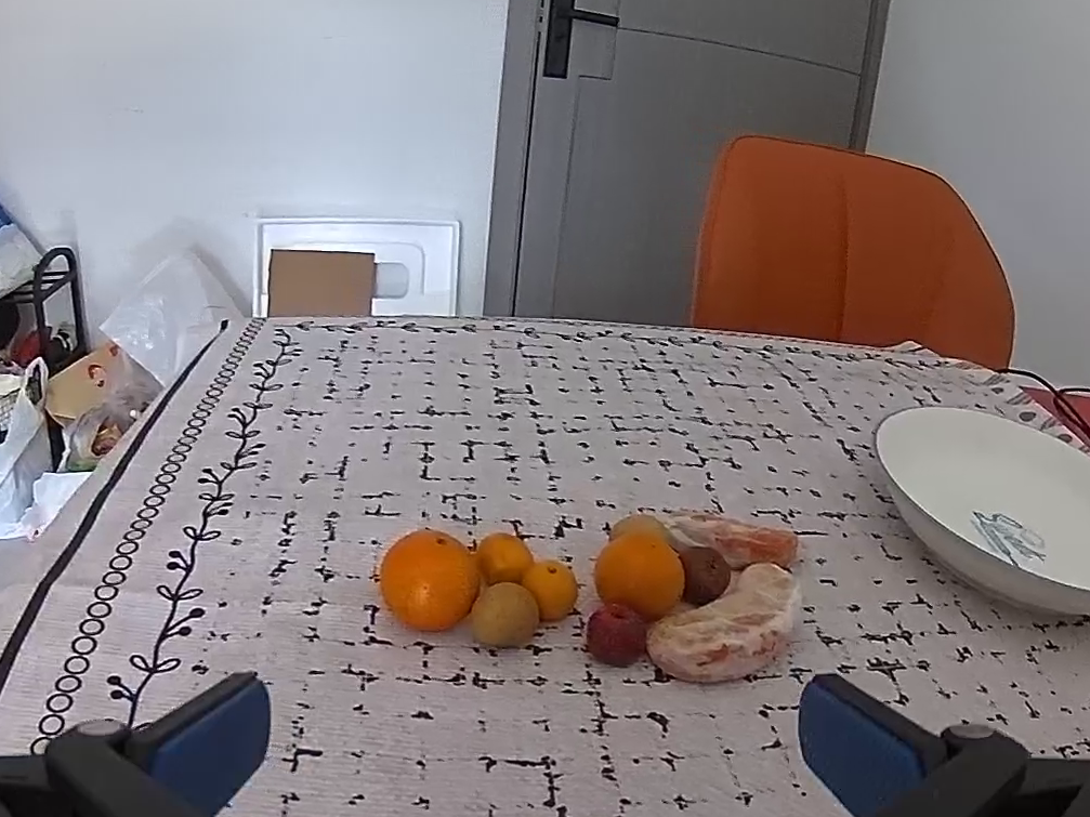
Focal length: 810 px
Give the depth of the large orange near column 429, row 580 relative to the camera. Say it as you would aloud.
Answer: twelve inches
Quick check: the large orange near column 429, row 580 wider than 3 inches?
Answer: no
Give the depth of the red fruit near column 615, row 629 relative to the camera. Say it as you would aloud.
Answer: twelve inches
